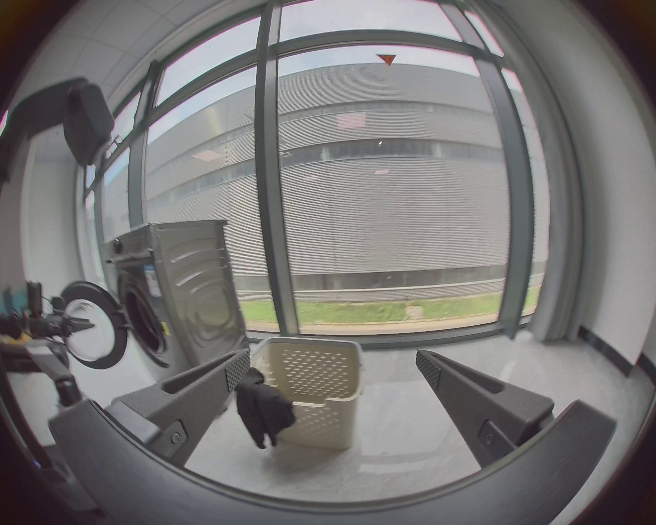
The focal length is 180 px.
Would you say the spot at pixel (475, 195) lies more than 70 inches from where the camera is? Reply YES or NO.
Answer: NO
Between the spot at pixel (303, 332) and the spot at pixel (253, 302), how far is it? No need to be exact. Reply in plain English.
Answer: Straight-line distance, the spot at pixel (253, 302) to the spot at pixel (303, 332): 16 inches.
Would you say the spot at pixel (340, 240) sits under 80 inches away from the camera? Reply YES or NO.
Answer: YES
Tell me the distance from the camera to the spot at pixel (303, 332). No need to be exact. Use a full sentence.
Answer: In this image, the depth of the spot at pixel (303, 332) is roughly 45 inches.
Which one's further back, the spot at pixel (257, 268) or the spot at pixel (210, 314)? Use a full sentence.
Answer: When the spot at pixel (257, 268) and the spot at pixel (210, 314) are compared by camera distance, the farther is the spot at pixel (257, 268).
